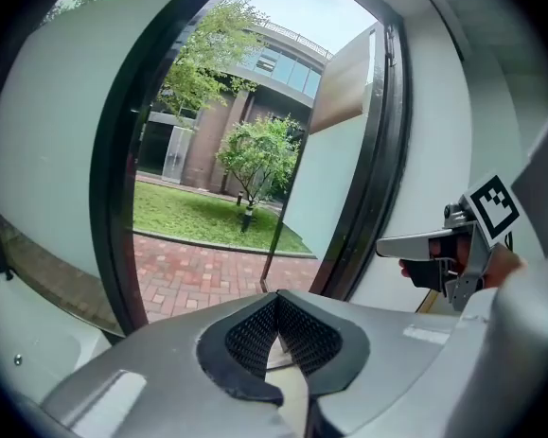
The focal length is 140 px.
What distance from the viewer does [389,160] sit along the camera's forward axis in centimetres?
47.4

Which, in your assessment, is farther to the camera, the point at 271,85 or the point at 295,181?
the point at 271,85

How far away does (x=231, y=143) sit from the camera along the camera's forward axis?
10.171ft

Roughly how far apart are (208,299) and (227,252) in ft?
3.007

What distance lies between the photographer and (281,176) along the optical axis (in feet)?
11.291

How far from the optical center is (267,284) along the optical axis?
1.385 meters

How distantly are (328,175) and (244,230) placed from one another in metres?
2.191

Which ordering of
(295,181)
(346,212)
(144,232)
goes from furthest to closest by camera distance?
1. (144,232)
2. (295,181)
3. (346,212)

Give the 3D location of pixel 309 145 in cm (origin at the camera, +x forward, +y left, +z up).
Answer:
(104.6, -29.0, 59.2)

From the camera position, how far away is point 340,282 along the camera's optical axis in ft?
2.056

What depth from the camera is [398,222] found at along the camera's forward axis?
0.468 m

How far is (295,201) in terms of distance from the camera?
112.8cm

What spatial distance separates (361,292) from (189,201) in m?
4.309

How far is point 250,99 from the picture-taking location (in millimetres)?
5278

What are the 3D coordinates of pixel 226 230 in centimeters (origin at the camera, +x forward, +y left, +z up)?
(268.2, 91.5, -22.4)

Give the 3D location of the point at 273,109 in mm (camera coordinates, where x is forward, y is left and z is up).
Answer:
(5650, 42, 5137)

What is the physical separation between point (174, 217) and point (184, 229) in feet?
1.851

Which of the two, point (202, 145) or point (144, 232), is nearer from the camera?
point (144, 232)

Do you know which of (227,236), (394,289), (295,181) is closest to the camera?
(394,289)

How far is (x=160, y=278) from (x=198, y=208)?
2576mm

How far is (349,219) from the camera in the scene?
1.960 ft

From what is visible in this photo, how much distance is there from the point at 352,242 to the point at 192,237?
215.6 cm

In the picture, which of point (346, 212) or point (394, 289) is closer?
point (394, 289)
